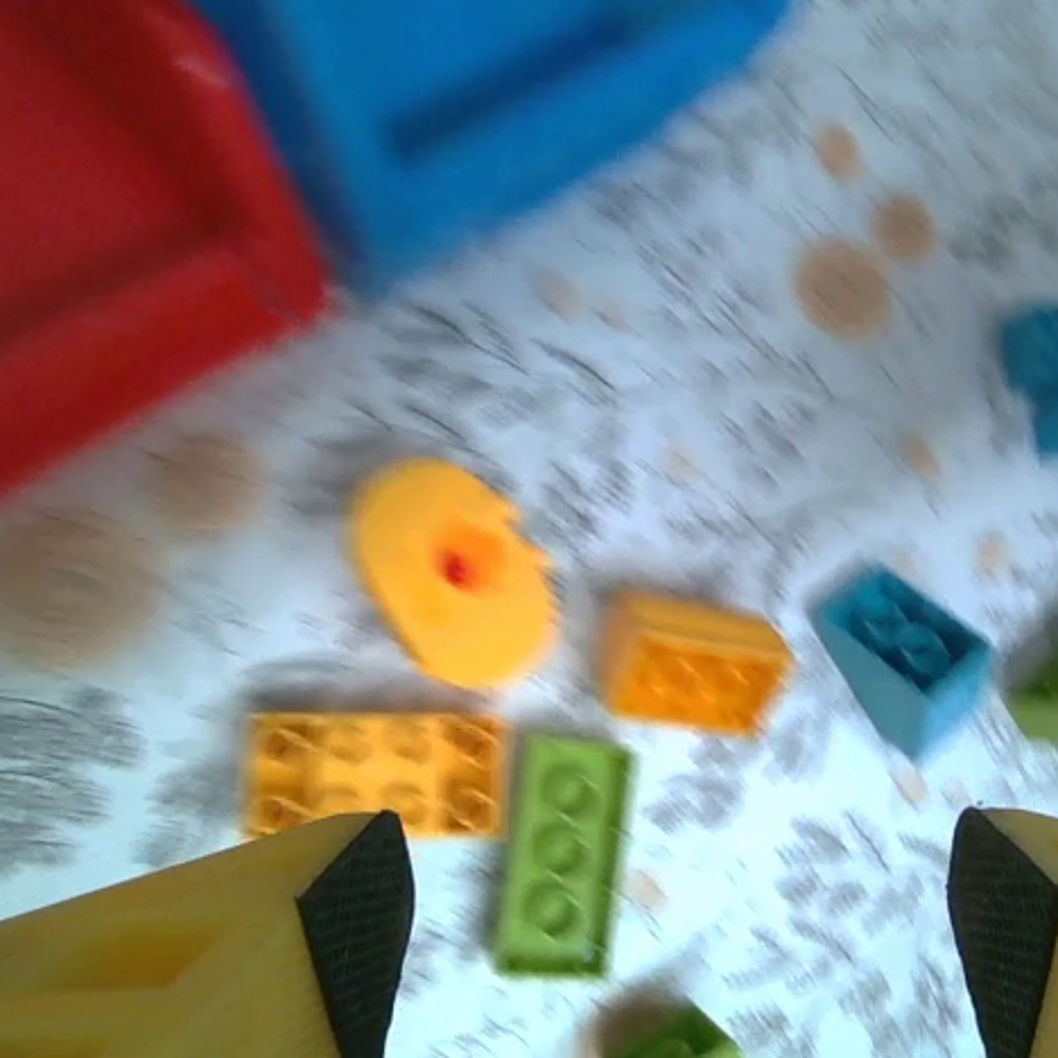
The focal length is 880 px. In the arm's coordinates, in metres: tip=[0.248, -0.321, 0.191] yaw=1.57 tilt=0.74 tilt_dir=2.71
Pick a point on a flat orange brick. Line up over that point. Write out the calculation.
Flat orange brick: pixel (374, 769)
Spot straight below the gripper: (475, 775)
Offset right in the image ≈ -0.025 m
Offset up in the image ≈ 0.003 m
Image right, in the arm's axes = (cos(yaw), sin(yaw)) = (cos(1.57), sin(1.57)) = (0.001, 1.000)
Image up, in the arm's axes = (-sin(yaw), cos(yaw)) = (-1.000, 0.001)
Move = offset right · image right + offset up · image up = -0.025 · (0.001, 1.000) + 0.003 · (-1.000, 0.001) = (-0.003, -0.025) m
New position = tip + move = (0.248, -0.321) + (-0.003, -0.025) = (0.245, -0.346) m
Length of the move = √((-0.003)² + (-0.025)²) = 0.025 m
Lined up before moving (within 0.02 m)? 0.025 ≥ 0.02, so no
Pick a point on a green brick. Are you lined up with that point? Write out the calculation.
Green brick: pixel (559, 851)
Spot straight below the gripper: (475, 775)
Offset right in the image ≈ 0.026 m
Offset up in the image ≈ -0.022 m
Image right, in the arm's axes = (cos(yaw), sin(yaw)) = (cos(1.57), sin(1.57)) = (0.001, 1.000)
Image up, in the arm's axes = (-sin(yaw), cos(yaw)) = (-1.000, 0.001)
Move = offset right · image right + offset up · image up = 0.026 · (0.001, 1.000) + (-0.022) · (-1.000, 0.001) = (0.022, 0.026) m
New position = tip + move = (0.248, -0.321) + (0.022, 0.026) = (0.270, -0.295) m
Length of the move = √(0.022² + 0.026²) = 0.034 m
Lined up (within 0.02 m)? 0.034 ≥ 0.02, so no
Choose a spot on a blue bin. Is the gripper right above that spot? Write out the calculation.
Blue bin: pixel (478, 80)
Spot straight below the gripper: (475, 775)
Offset right in the image ≈ -0.004 m
Offset up in the image ≈ 0.217 m
Image right, in the arm's axes = (cos(yaw), sin(yaw)) = (cos(1.57), sin(1.57)) = (0.001, 1.000)
Image up, in the arm's axes = (-sin(yaw), cos(yaw)) = (-1.000, 0.001)
Move = offset right · image right + offset up · image up = -0.004 · (0.001, 1.000) + 0.217 · (-1.000, 0.001) = (-0.217, -0.004) m
New position = tip + move = (0.248, -0.321) + (-0.217, -0.004) = (0.031, -0.325) m
Length of the move = √((-0.217)² + (-0.004)²) = 0.217 m
Lined up (within 0.02 m)? 0.217 ≥ 0.02, so no
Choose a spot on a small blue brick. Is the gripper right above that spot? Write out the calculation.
Small blue brick: pixel (903, 652)
Spot straight below the gripper: (475, 775)
Offset right in the image ≈ 0.133 m
Offset up in the image ≈ 0.033 m
Image right, in the arm's axes = (cos(yaw), sin(yaw)) = (cos(1.57), sin(1.57)) = (0.001, 1.000)
Image up, in the arm's axes = (-sin(yaw), cos(yaw)) = (-1.000, 0.001)
Move = offset right · image right + offset up · image up = 0.133 · (0.001, 1.000) + 0.033 · (-1.000, 0.001) = (-0.033, 0.133) m
New position = tip + move = (0.248, -0.321) + (-0.033, 0.133) = (0.215, -0.188) m
Length of the move = √((-0.033)² + 0.133²) = 0.137 m
Lined up (within 0.02 m)? 0.137 ≥ 0.02, so no
